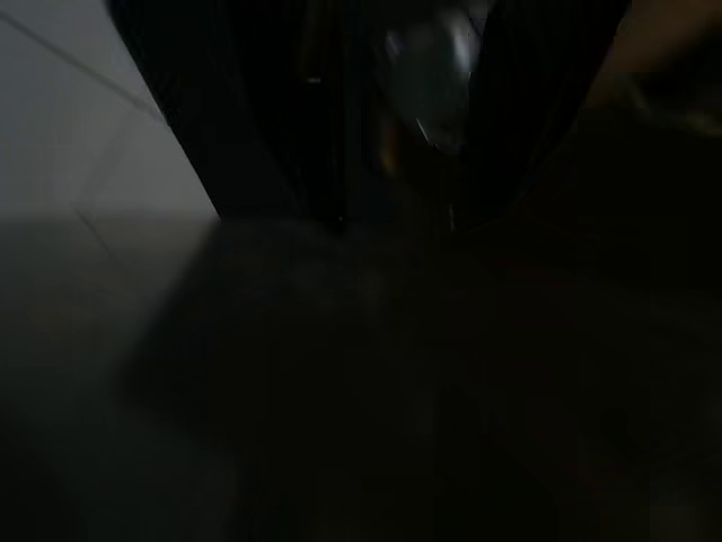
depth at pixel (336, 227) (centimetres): 10.1
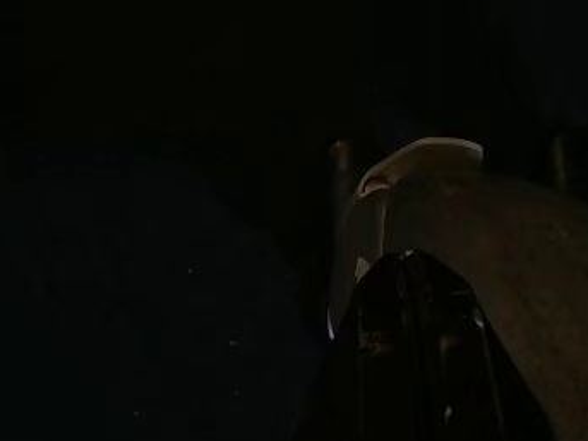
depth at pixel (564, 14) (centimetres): 61.6
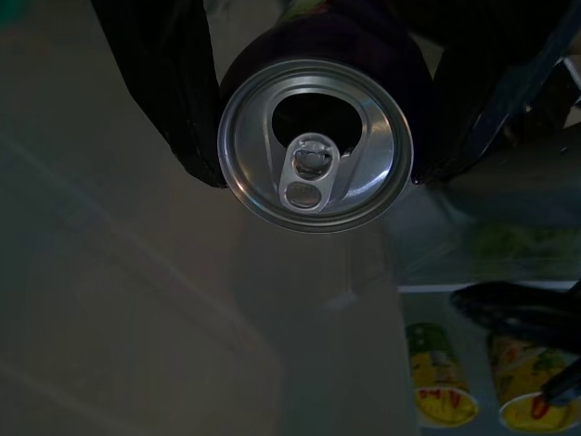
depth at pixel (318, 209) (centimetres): 9.7
